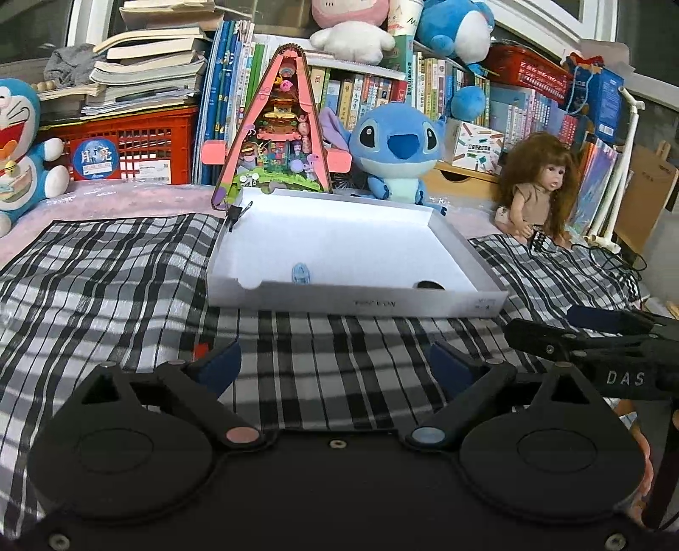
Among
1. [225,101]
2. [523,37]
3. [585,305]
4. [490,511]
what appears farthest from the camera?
[523,37]

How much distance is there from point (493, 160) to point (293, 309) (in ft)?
1.863

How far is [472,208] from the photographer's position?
2.034ft

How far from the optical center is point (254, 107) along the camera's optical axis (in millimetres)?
373

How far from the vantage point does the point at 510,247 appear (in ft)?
1.579

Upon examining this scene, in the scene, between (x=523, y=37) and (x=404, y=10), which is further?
(x=523, y=37)

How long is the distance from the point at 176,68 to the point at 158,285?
35.4 cm

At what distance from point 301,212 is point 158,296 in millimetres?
248

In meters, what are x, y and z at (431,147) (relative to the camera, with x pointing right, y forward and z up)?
(0.145, 0.451, 0.185)

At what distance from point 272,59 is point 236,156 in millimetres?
145

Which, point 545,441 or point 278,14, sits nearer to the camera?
point 545,441

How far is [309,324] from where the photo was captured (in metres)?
0.268

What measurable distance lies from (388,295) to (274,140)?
283 mm

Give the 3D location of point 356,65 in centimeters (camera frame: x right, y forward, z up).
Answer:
(3.4, 47.6, 35.4)

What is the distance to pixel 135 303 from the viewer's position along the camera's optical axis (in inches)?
9.55

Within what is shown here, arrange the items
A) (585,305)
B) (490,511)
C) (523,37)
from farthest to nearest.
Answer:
(523,37), (585,305), (490,511)

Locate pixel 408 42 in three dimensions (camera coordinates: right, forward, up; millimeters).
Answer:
(136, 480, 427)

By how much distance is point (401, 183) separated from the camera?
1.594 ft

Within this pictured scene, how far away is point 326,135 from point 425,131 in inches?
6.13

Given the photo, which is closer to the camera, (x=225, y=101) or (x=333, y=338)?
(x=333, y=338)

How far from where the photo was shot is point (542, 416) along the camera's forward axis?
5.6 centimetres

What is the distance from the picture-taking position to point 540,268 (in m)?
0.439

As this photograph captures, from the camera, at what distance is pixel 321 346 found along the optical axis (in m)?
0.250
